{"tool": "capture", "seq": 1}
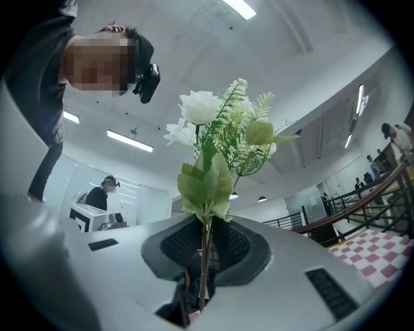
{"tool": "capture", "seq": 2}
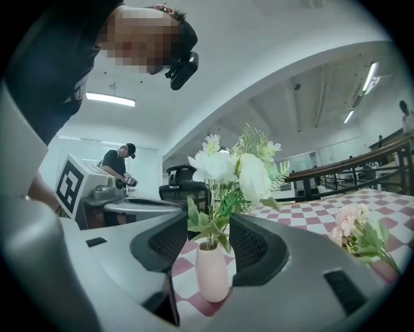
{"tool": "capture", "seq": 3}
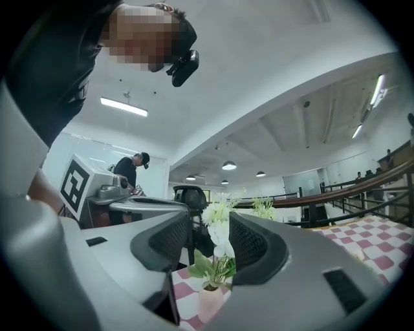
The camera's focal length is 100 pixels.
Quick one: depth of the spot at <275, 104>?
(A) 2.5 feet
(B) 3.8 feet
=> B
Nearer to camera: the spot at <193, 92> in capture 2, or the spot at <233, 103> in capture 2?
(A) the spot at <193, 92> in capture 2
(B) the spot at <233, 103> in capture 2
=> B
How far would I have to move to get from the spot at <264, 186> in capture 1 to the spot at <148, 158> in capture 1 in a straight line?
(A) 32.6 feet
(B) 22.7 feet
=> B
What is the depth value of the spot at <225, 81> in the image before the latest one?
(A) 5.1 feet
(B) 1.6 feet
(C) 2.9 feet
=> A
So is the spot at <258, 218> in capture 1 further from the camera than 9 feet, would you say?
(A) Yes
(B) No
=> A
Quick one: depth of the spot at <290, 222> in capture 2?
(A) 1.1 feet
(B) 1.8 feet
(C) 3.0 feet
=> A
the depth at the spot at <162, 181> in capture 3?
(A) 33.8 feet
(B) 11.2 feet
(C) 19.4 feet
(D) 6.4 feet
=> B
